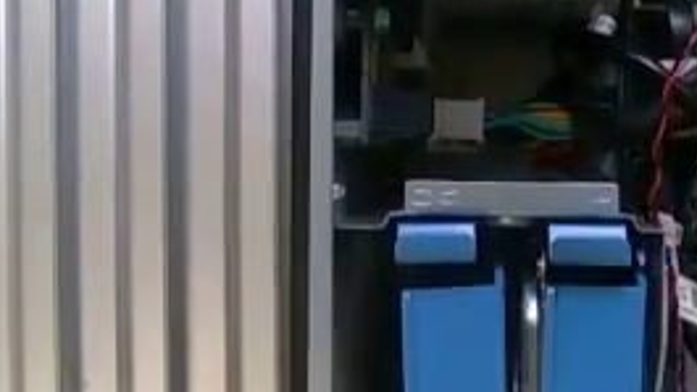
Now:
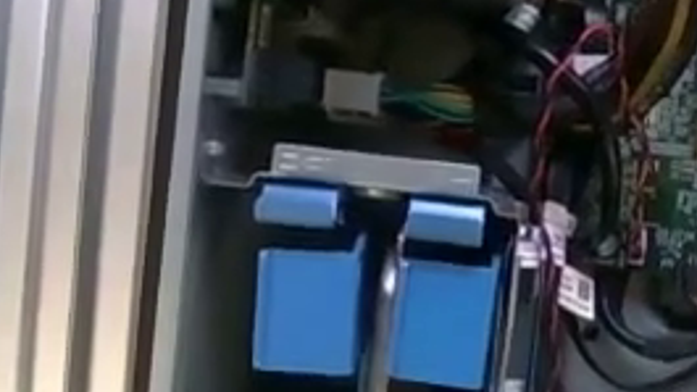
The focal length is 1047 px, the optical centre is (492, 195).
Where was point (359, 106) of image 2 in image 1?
[463, 134]
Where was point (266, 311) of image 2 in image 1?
[413, 353]
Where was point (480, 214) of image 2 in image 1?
[622, 232]
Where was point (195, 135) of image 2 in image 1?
[330, 180]
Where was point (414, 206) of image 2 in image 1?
[554, 231]
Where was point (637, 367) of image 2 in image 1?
out of view
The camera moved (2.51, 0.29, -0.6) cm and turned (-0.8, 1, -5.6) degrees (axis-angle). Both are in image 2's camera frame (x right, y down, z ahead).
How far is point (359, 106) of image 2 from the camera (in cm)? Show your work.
In image 1: (463, 134)
Lens distortion: small
Without the rotation = (463, 134) rotated by (0.8, -1, 5.6) degrees = (452, 116)
Parallax in x = 452 - 359 = 93 px
Pixels from centre = 452 - 492 = -40 px
Depth = (focal length · move right - pixels from centre · move ahead) / parallax = (1047 · 2.51 - (-40) · (-0.6)) / 93 = (2627.97 - 24) / 93 = 2603.97 / 93 = 28.0 cm
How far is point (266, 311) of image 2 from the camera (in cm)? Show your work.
In image 1: (413, 353)
Lens distortion: small
Without the rotation = (413, 353) rotated by (0.8, -1, 5.6) degrees = (380, 329)
Parallax in x = 380 - 266 = 114 px
Pixels from centre = 380 - 492 = -112 px
Depth = (focal length · move right - pixels from centre · move ahead) / parallax = (1047 · 2.51 - (-112) · (-0.6)) / 114 = (2627.97 - 67.2) / 114 = 2560.77 / 114 = 22.5 cm
